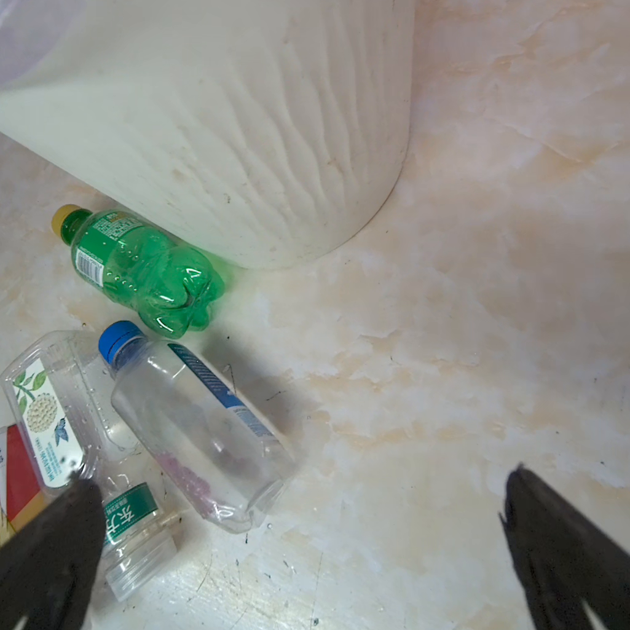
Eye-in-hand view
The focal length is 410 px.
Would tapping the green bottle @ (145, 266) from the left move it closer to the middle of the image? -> yes
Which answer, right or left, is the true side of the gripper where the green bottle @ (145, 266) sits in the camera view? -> left
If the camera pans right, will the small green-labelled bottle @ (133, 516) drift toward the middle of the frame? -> no
